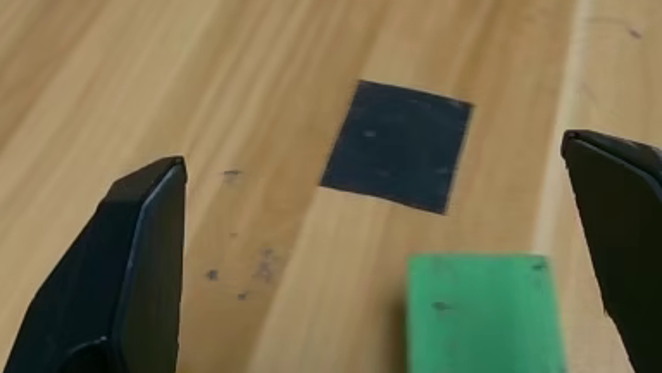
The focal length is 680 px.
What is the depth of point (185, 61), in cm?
31.3
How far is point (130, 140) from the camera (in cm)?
29.0
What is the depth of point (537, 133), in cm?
26.7
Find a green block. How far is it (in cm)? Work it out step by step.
Location: (487, 353)
Opposite edges: (409, 342), (561, 342)
Apparent span = 561 - 409 = 152 px
Physical span ~ 4.0 cm
Distance = focal length * physical span / apparent span = 680 * 4.0 / 152 = 17.9 cm
